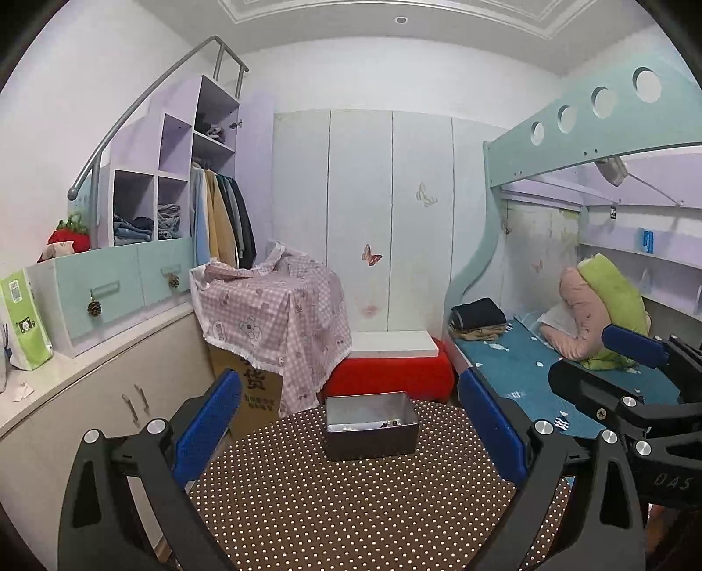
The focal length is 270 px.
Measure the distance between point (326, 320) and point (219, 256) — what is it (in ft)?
2.064

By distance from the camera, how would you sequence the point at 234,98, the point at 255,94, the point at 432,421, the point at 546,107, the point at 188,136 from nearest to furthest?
the point at 432,421 → the point at 546,107 → the point at 188,136 → the point at 234,98 → the point at 255,94

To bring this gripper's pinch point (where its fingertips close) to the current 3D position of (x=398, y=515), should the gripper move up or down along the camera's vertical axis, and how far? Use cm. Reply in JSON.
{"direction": "down", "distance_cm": 25.6}

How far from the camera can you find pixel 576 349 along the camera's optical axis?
1.041m

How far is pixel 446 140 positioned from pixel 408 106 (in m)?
0.340

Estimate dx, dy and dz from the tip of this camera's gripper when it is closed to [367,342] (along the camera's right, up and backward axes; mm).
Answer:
(88, -253, -1487)

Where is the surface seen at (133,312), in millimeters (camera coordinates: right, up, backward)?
(-802, -66, -757)

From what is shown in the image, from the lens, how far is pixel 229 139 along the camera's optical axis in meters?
1.445

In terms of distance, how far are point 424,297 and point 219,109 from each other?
1882 mm

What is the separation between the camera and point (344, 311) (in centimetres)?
161.9

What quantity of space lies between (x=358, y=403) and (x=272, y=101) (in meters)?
1.851

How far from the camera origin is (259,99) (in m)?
1.423

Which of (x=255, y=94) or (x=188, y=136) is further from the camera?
(x=255, y=94)

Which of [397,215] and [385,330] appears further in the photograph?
[385,330]

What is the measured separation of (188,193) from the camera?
1.065 m

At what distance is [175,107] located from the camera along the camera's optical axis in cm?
94.9

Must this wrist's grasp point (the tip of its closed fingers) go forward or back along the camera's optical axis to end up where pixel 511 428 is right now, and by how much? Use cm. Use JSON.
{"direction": "back", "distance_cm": 6.0}

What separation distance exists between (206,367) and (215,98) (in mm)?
1545

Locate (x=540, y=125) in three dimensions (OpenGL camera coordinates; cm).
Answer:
(91.3, 82.0, -88.4)

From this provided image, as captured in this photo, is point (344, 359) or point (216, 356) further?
point (344, 359)

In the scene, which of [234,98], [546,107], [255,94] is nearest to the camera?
[546,107]

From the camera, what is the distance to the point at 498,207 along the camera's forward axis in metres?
1.539

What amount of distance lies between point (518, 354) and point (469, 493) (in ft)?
3.960

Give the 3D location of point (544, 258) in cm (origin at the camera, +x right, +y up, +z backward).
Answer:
(138.9, 26.3, -159.9)

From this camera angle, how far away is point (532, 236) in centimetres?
157.6

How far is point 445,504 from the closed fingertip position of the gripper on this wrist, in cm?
31.7

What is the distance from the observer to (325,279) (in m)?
1.444
